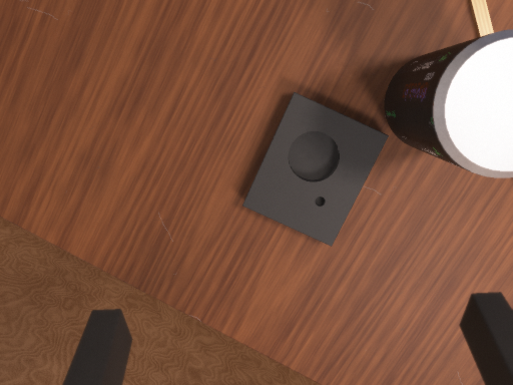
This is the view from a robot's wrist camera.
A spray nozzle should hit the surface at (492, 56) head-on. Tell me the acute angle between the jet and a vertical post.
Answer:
0°
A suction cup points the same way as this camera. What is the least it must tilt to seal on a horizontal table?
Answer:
13°
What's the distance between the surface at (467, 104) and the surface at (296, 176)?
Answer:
0.14 metres
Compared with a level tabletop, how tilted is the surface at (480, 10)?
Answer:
1°
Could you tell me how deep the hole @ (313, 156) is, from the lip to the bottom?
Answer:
0.01 metres
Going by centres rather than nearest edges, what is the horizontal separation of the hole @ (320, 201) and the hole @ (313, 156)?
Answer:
0.03 metres
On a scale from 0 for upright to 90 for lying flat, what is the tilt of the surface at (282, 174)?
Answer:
90°
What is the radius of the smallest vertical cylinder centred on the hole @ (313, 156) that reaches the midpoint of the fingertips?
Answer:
0.02 metres
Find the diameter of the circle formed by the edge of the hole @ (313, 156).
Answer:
0.04 metres
